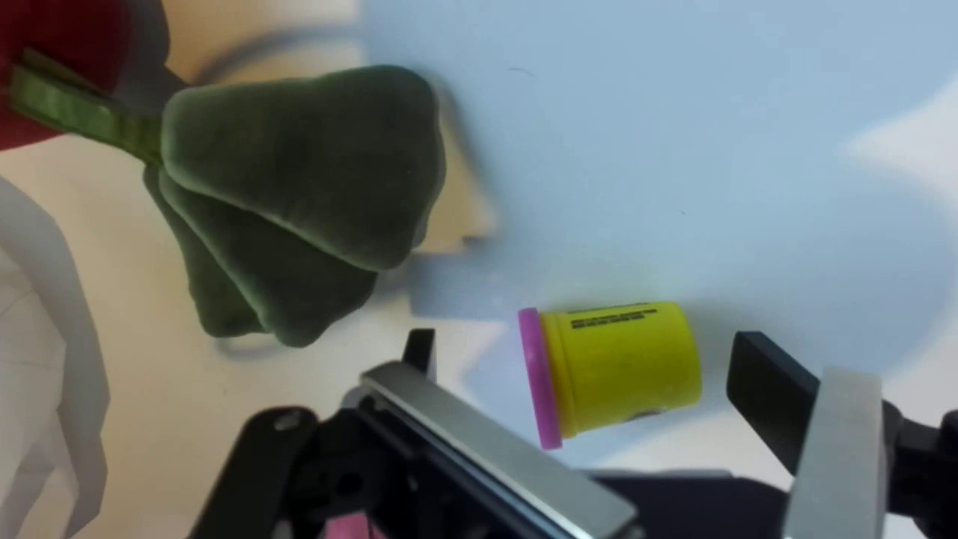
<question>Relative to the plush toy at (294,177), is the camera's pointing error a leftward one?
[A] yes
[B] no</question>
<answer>[B]</answer>
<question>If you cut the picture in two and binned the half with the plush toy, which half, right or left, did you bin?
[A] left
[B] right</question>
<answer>[A]</answer>
